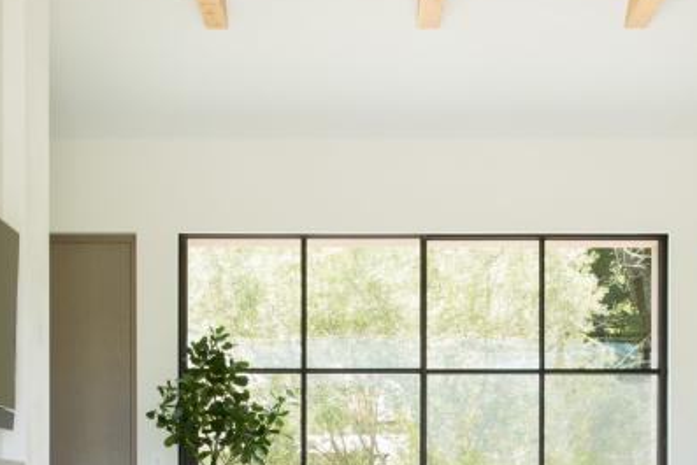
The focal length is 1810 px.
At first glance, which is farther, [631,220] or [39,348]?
[631,220]

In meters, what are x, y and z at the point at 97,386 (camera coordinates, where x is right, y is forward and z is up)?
(-1.47, 10.56, -0.90)

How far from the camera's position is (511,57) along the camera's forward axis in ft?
33.0

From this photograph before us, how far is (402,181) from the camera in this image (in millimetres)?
10811

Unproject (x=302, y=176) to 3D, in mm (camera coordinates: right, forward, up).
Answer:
(-272, 10807, 334)

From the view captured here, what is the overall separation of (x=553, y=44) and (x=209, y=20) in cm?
189

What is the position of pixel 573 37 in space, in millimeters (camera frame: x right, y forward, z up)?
(1224, 9894, 1060)

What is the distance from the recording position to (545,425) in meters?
10.7

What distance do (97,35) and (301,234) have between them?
1.76 meters

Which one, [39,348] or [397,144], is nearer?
[39,348]

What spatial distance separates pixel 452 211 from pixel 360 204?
0.55 m

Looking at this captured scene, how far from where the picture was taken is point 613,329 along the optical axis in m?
10.8

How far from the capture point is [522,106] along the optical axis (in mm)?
10506

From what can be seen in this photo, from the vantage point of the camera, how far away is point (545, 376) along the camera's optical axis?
10.8 m

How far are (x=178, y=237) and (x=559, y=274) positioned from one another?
89.8 inches

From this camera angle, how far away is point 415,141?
426 inches

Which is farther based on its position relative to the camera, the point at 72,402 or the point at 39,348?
the point at 72,402

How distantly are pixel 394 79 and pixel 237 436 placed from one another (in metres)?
2.19

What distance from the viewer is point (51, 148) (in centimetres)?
1082

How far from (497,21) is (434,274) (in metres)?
1.74

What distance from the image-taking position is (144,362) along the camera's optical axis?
10607 mm
